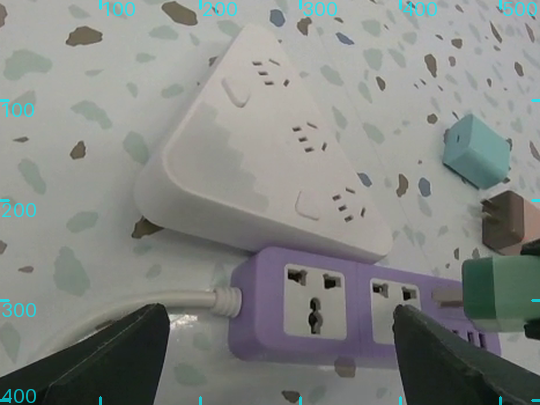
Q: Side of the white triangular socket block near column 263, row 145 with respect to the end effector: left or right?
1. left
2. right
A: 1.
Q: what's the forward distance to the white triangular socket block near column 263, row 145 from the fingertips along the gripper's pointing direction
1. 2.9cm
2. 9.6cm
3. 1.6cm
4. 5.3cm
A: 2.
